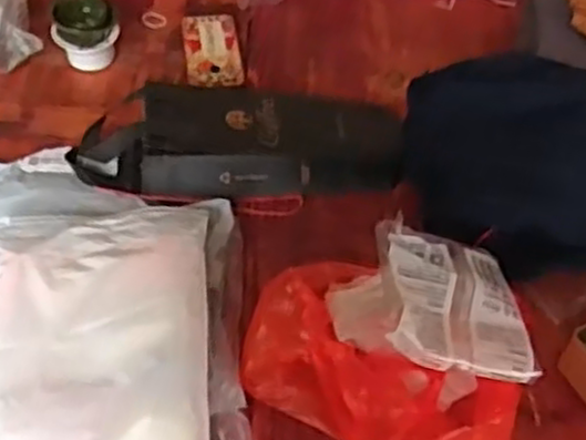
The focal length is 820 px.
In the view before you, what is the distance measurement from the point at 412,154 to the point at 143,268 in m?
0.34

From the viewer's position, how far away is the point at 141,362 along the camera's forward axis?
77.4 centimetres

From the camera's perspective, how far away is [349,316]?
2.720 ft

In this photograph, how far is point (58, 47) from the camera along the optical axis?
44.05 inches

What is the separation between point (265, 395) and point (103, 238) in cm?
24.2

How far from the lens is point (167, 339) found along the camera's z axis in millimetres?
782

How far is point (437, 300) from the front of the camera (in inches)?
30.64

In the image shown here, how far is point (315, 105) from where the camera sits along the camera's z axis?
98.5 centimetres

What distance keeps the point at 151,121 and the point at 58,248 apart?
181mm

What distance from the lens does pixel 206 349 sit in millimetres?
785

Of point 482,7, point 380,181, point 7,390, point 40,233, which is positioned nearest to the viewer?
point 7,390

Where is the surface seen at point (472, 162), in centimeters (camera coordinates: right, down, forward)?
(20.5, -6.6, 92.2)

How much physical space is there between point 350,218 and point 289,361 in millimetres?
212

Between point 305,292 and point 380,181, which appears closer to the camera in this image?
point 305,292

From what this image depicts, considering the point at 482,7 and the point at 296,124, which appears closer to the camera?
the point at 296,124

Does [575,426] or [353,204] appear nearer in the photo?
[575,426]

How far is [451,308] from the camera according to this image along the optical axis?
0.78 m

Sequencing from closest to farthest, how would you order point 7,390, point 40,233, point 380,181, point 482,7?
1. point 7,390
2. point 40,233
3. point 380,181
4. point 482,7

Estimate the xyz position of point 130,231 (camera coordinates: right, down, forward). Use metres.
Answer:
(-0.173, 0.012, 0.888)

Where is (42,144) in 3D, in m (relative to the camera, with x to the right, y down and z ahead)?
(-0.306, -0.093, 1.029)

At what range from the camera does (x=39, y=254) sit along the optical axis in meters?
0.86

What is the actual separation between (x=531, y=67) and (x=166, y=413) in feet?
1.79

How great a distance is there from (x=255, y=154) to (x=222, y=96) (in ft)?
0.26
